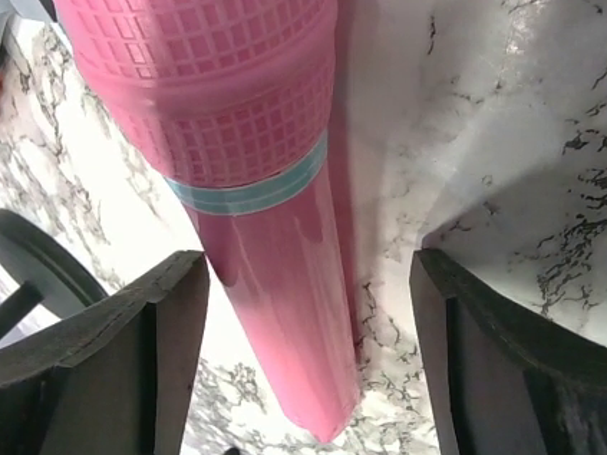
<question>For my depth test, please say which of pixel (x=23, y=414) and pixel (x=5, y=25) is the farther object.
A. pixel (x=5, y=25)
B. pixel (x=23, y=414)</question>
<answer>A. pixel (x=5, y=25)</answer>
<question>What's the range from the camera to pixel (x=579, y=152)?
A. 10.0 centimetres
B. 4.9 centimetres
C. 20.5 centimetres
D. 42.0 centimetres</question>
<answer>A. 10.0 centimetres</answer>
<question>What's nearer the camera in this picture, pixel (x=333, y=286) or pixel (x=583, y=200)?
A. pixel (x=333, y=286)
B. pixel (x=583, y=200)</question>
<answer>B. pixel (x=583, y=200)</answer>
<question>How far apart are pixel (x=293, y=203) and pixel (x=23, y=414) in real space, point to point?
A. 3.8 centimetres
B. 6.3 centimetres
C. 1.4 centimetres
D. 2.3 centimetres</question>
<answer>B. 6.3 centimetres</answer>
<question>what depth is pixel (x=500, y=231) at
A. 12.7 centimetres
B. 21.9 centimetres
C. 7.4 centimetres</question>
<answer>A. 12.7 centimetres</answer>
